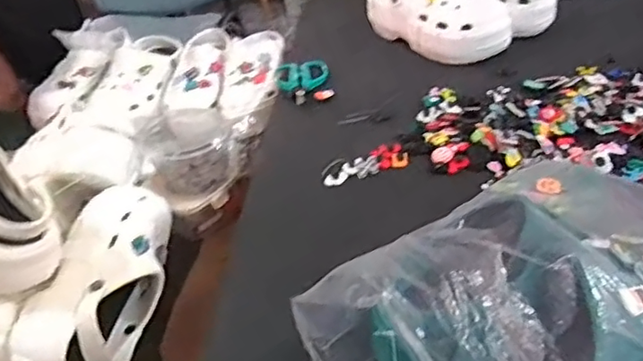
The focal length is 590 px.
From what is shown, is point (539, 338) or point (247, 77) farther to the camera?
point (247, 77)

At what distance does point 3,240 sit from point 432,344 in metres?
0.466

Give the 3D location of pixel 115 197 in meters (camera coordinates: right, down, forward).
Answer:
(-0.244, 0.022, 0.744)

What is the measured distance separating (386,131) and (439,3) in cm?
23.8

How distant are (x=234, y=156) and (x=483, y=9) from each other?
16.37 inches

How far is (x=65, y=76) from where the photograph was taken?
3.471ft

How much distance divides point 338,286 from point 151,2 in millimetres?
1796

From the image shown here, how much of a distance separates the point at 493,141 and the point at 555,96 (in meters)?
0.136

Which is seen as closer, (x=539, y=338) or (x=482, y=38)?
(x=539, y=338)

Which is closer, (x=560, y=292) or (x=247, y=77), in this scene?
(x=560, y=292)

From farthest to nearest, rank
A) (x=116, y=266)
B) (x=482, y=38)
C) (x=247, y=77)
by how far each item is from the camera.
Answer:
(x=247, y=77) → (x=482, y=38) → (x=116, y=266)

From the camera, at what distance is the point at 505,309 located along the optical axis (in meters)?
0.365

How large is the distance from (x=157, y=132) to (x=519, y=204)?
20.51 inches

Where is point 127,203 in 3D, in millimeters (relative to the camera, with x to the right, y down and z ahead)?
(-225, 29, 727)

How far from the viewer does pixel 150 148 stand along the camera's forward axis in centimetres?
80.5

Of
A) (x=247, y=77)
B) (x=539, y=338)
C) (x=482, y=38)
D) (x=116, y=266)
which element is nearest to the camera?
(x=539, y=338)

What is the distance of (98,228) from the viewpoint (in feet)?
2.300

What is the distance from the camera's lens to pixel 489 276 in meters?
0.376

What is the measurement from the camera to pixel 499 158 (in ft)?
2.201

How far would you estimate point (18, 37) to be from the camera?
120.0cm

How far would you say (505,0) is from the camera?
88.4 centimetres

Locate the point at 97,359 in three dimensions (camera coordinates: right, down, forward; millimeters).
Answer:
(-225, 184, 625)

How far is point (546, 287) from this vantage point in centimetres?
38.0
